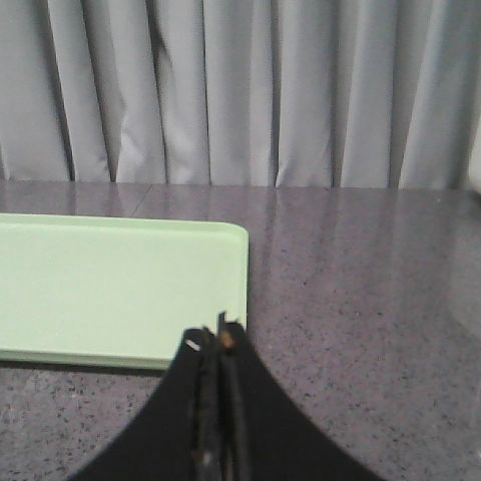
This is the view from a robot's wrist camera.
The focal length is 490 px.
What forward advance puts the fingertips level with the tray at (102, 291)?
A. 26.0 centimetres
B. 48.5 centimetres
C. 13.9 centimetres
A. 26.0 centimetres
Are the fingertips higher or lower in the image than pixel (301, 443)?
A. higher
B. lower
A. higher
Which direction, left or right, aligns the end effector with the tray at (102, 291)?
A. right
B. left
B. left
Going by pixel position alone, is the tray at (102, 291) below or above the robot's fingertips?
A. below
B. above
B. above
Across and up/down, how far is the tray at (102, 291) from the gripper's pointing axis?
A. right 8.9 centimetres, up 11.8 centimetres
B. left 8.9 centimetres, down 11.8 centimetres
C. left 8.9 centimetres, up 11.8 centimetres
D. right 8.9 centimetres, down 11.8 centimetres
B. left 8.9 centimetres, down 11.8 centimetres
